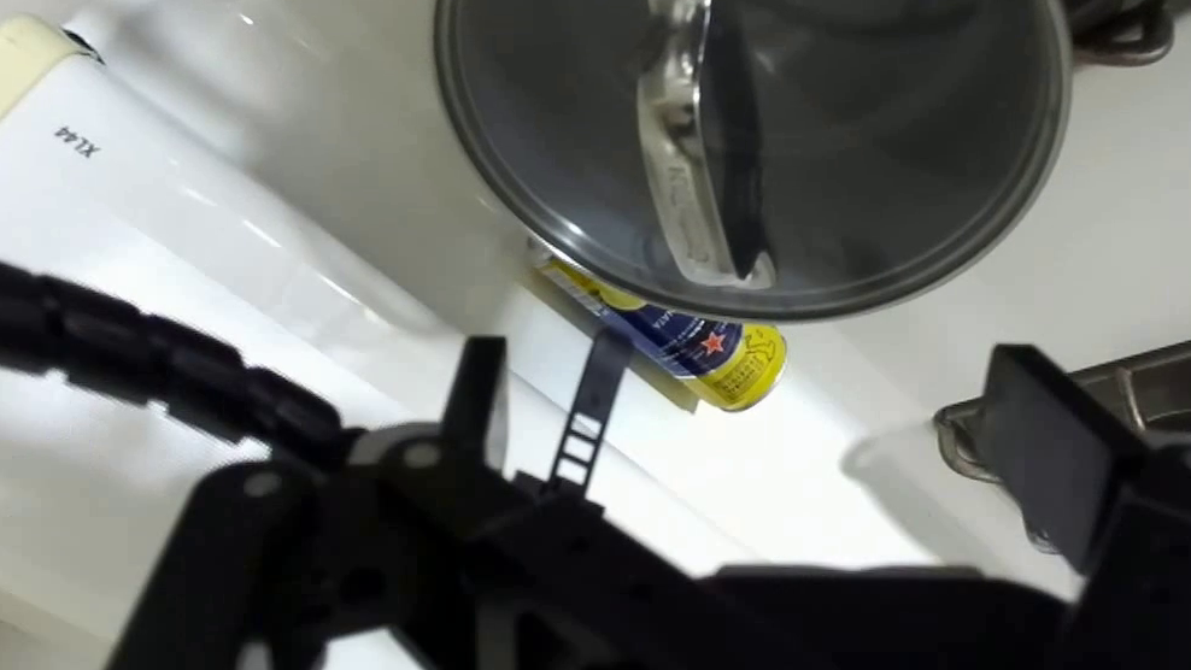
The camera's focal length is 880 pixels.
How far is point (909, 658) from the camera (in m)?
0.08
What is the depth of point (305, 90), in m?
0.41
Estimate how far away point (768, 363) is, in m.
0.46
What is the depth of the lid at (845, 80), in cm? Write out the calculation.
Real span ≈ 16.3 cm
Opposite edges: (440, 80), (1067, 80)
Span in the image = 1067 - 440 = 627 px
Depth = focal length · real span / span in the image = 880 · 16.3 / 627 = 22.9 cm
